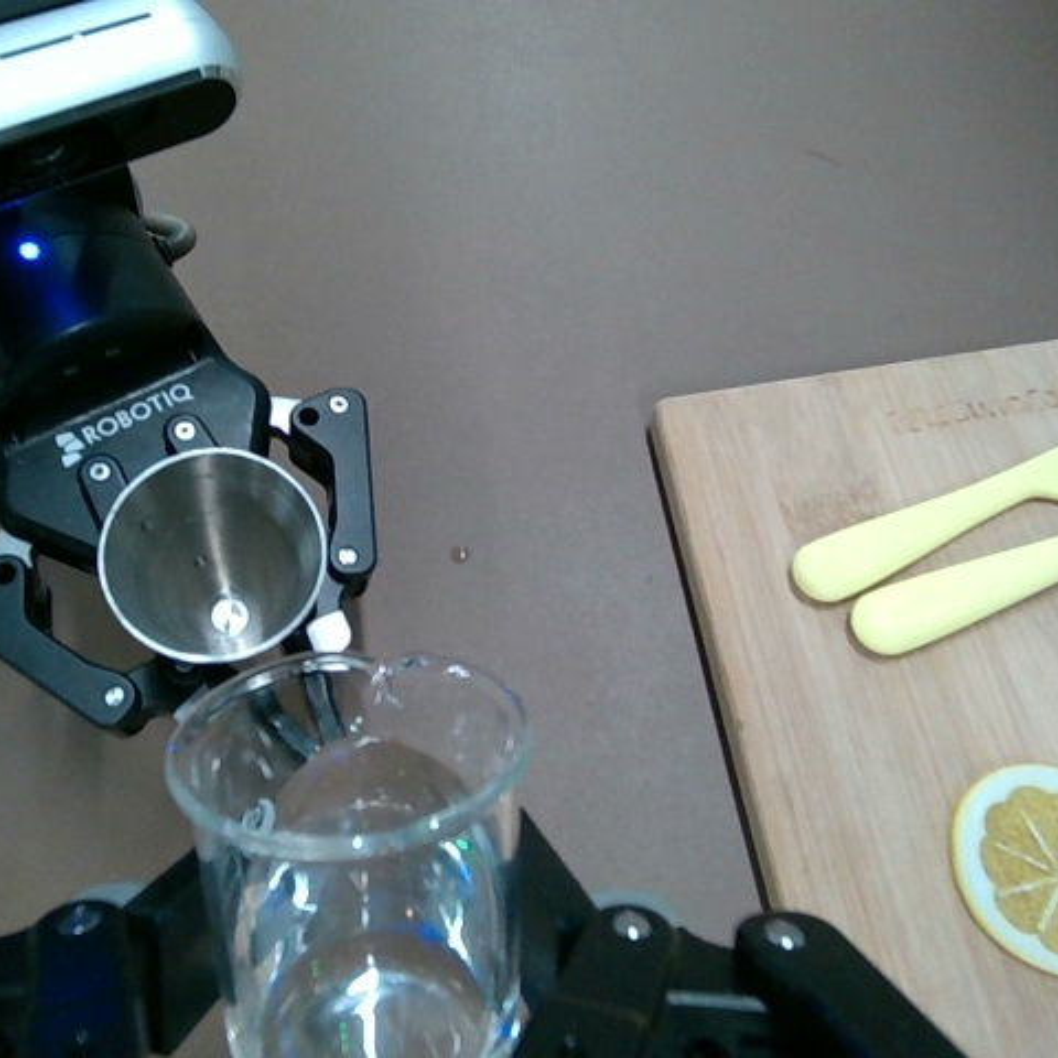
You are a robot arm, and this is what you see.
- What's the actual width across the cup? A rough figure will do. Write numbers in words.
- Four centimetres
- how far away is the cup from the camera in this shot
A rough figure will do. Write numbers in words.
- Eighteen centimetres
